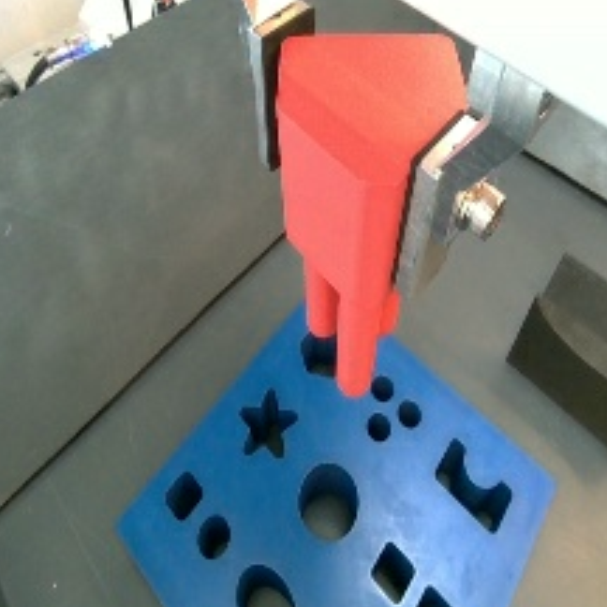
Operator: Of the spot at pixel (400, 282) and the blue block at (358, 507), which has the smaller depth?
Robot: The nearer to the camera, of the spot at pixel (400, 282) and the blue block at (358, 507), is the spot at pixel (400, 282).
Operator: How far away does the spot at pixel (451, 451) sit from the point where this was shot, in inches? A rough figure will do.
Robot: The z-distance from the camera to the spot at pixel (451, 451) is 14 in.
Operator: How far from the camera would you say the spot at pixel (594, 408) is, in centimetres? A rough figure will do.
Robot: The spot at pixel (594, 408) sits 37 cm from the camera.
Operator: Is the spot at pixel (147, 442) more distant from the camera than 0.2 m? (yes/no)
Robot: Yes.
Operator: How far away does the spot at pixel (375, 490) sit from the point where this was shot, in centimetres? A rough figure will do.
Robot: Relative to the camera, the spot at pixel (375, 490) sits at a depth of 32 cm.
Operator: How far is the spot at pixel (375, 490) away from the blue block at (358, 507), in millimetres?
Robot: The actual distance between the spot at pixel (375, 490) and the blue block at (358, 507) is close to 15 mm.
